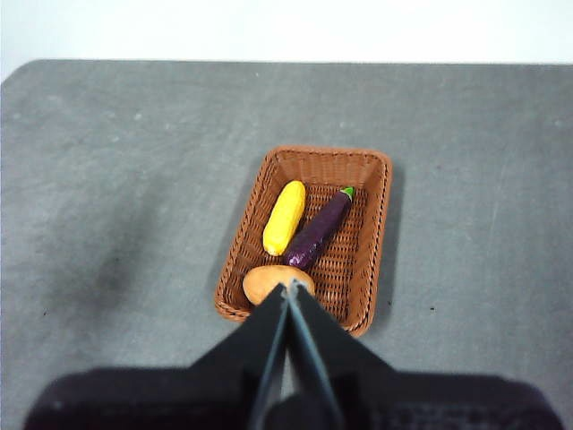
Estimate depth: the purple eggplant at (318, 229).
A: 79.9 cm
B: 54.4 cm
B
Which of the two, the point at (299, 365) or the point at (389, 297), is further from the camera?
A: the point at (299, 365)
B: the point at (389, 297)
B
Tell me the distance between the camera and the whole basket at (371, 224).
A: 53.3 cm
B: 92.8 cm
A
From this vantage point, how far off is the point at (258, 35)?
A: 17.5 cm
B: 82.7 cm
C: 38.0 cm
B
Work out how far the point at (427, 236) is from the camera's viewpoint.
A: 23.6 cm
B: 36.8 cm
C: 57.2 cm
D: 15.2 cm
C
Are the camera and the point at (109, 42) separated by more than 70 cm?
A: No
B: Yes
B
